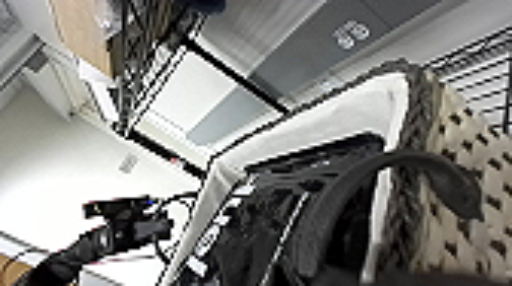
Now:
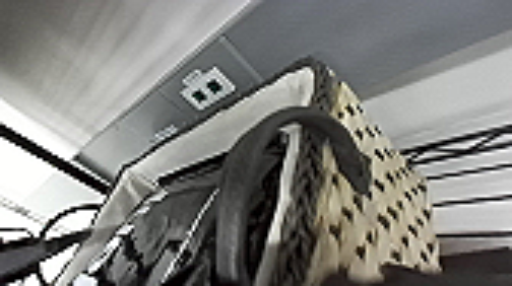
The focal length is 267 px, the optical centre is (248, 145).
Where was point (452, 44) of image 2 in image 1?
out of view
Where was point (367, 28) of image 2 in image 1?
out of view
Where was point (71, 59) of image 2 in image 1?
out of view
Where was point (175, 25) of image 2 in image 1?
out of view
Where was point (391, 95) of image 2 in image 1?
out of view
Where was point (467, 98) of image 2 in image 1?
out of view
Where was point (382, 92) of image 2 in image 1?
out of view
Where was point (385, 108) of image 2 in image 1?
out of view
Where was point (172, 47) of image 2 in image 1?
out of view
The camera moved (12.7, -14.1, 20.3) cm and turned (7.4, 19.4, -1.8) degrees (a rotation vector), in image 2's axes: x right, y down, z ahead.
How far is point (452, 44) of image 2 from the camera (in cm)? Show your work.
Same point in image 1: out of view, so can't triangulate
Estimated depth ≈ 20.3 cm
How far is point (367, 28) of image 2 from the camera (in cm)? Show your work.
Same point in image 1: out of view, so can't triangulate
Estimated depth ≈ 20.9 cm
